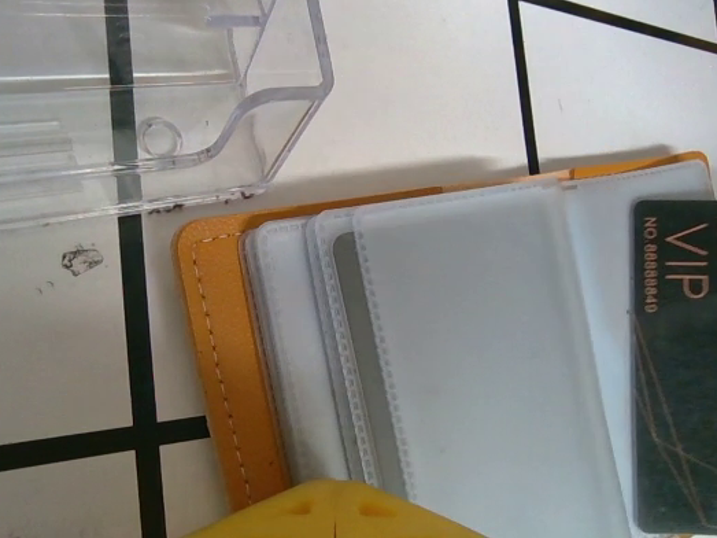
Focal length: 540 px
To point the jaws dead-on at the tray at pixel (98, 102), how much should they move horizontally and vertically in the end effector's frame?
Left by 41 mm, up by 63 mm

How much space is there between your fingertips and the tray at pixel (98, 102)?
Roughly 81 mm

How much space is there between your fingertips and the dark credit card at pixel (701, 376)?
Roughly 104 mm

